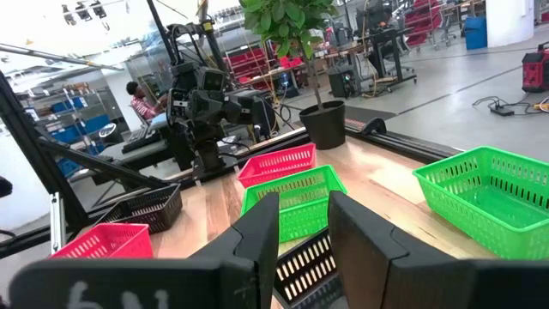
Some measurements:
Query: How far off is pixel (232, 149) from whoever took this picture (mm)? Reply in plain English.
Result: Relative to the camera, pixel (232, 149) sits at a depth of 850 mm.
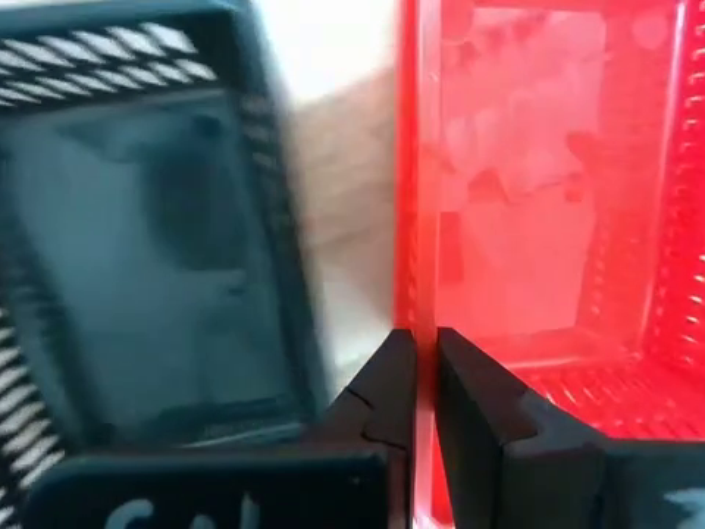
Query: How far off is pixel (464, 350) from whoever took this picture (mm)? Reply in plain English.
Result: Relative to the camera, pixel (464, 350) sits at a depth of 90 mm.
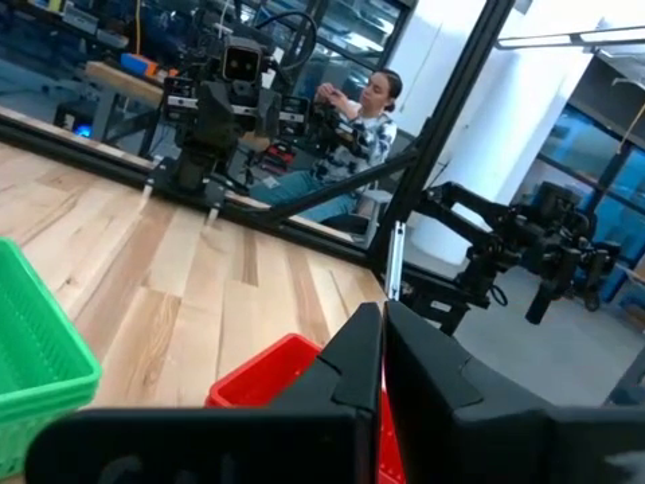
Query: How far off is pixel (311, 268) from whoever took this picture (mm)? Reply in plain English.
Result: Relative to the camera, pixel (311, 268) sits at a depth of 711 mm.
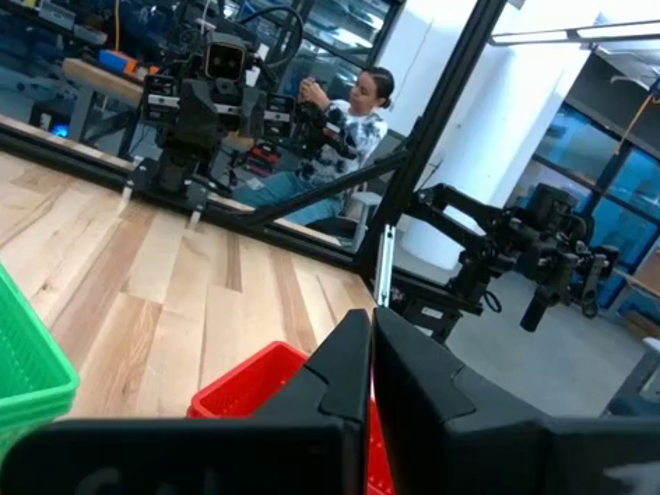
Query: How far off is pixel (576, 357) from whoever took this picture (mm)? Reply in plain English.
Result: Relative to the camera, pixel (576, 357) sits at a depth of 3659 mm.
